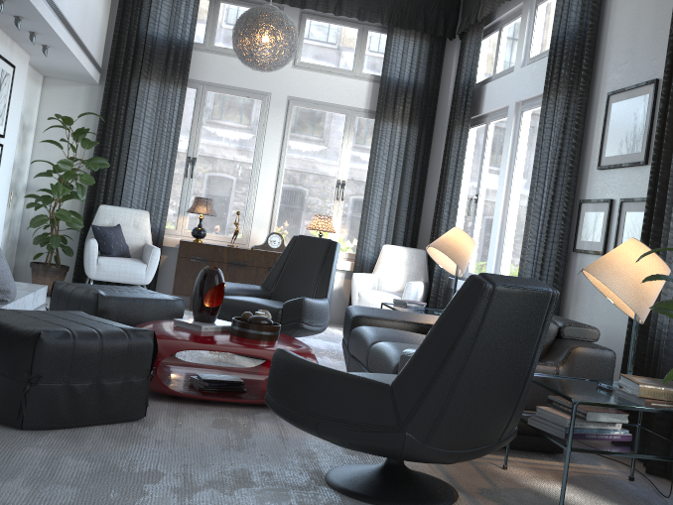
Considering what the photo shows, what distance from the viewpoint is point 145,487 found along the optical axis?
2.83 meters

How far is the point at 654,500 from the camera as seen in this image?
3455mm

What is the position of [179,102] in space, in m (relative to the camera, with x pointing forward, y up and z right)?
(8.07, 1.37, -1.43)

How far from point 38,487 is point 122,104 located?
18.8 ft

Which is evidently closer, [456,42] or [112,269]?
[112,269]

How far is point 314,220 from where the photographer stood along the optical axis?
8.04m

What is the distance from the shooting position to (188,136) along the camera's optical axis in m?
8.25

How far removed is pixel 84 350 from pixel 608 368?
220cm

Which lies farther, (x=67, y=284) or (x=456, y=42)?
(x=456, y=42)

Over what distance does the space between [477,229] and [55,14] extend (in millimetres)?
3803

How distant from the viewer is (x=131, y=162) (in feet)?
26.4

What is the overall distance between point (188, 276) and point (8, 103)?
2.17m

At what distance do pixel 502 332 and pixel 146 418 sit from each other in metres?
1.70

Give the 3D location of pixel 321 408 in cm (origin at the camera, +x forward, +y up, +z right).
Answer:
(289, -51, -5)

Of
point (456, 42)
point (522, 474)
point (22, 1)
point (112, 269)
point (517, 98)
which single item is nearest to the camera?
point (522, 474)

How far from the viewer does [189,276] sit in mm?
7795

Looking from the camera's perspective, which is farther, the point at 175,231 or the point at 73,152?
the point at 175,231

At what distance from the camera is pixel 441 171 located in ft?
27.2

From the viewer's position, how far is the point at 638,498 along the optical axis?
11.3ft

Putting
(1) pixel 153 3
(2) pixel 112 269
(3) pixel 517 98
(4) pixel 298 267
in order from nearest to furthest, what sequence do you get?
(4) pixel 298 267, (3) pixel 517 98, (2) pixel 112 269, (1) pixel 153 3

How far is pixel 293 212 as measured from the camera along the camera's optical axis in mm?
8420

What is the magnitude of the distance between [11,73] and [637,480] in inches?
194

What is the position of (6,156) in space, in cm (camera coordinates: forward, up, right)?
(663, 71, -243)
